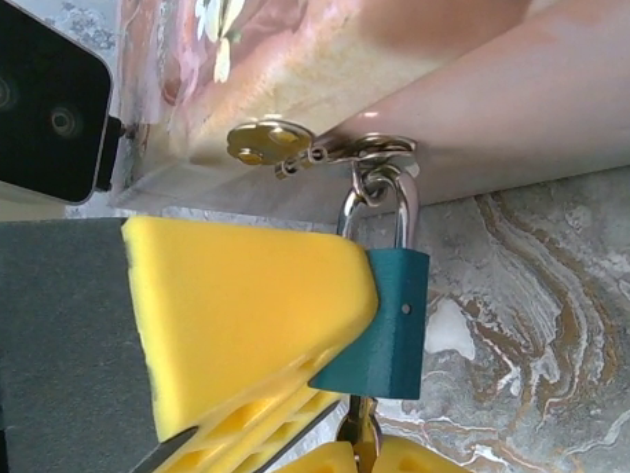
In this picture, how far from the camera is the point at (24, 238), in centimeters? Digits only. 8.6
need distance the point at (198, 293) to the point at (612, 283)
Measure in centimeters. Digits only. 9.4
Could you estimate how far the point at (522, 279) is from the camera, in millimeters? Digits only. 140
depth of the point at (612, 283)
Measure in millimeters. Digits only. 118
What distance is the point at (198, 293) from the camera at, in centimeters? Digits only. 7.8
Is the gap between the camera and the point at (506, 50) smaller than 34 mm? no
